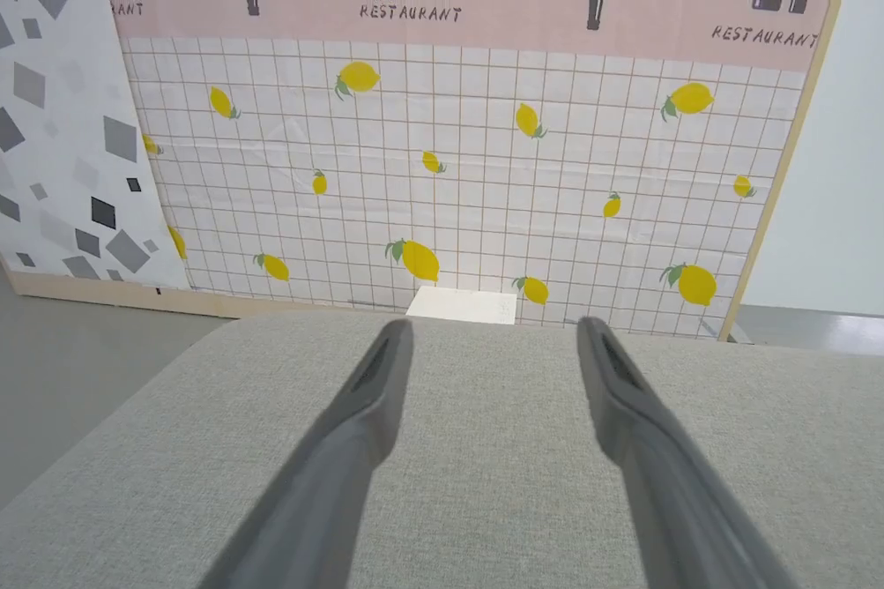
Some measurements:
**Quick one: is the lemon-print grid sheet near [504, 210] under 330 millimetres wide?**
No

